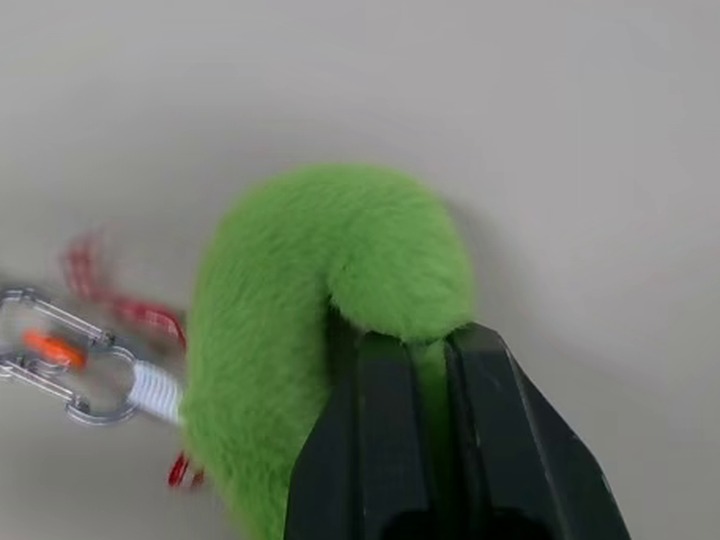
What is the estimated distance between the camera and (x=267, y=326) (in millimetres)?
92

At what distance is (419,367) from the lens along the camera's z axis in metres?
0.083

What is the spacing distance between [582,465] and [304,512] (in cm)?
3.0

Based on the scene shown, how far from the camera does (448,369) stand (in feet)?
0.264

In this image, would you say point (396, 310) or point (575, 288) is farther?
point (575, 288)

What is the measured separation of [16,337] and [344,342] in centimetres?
7.1

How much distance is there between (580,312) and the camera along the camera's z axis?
0.123 m

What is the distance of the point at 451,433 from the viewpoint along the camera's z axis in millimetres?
75

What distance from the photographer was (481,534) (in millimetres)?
62

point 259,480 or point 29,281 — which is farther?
point 29,281

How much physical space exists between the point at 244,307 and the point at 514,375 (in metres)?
0.041

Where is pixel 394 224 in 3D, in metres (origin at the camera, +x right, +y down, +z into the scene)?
(0.005, -0.007, 0.095)

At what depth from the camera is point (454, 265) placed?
9.3cm

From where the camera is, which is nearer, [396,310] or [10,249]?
[396,310]

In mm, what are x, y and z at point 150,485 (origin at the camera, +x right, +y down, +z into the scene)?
(-36, 37, 105)

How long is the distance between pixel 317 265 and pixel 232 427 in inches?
1.06

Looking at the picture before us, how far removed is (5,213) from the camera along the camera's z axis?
0.136 meters

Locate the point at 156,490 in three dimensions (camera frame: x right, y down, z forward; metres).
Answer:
(-0.035, 0.038, 0.105)

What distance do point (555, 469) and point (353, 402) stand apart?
2.4cm

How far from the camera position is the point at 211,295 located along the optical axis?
9.5cm
